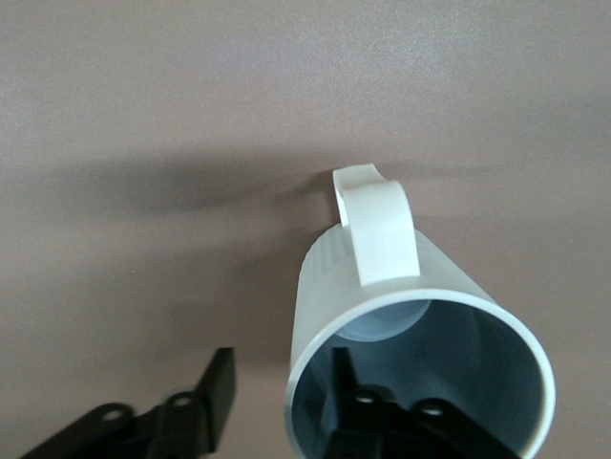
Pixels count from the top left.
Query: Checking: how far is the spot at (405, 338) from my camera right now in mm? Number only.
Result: 200
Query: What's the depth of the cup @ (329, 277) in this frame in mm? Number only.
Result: 141
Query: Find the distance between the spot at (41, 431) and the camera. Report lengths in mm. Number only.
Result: 233
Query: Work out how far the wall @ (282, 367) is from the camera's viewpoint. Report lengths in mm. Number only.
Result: 219
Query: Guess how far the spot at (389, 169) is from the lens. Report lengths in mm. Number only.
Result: 184
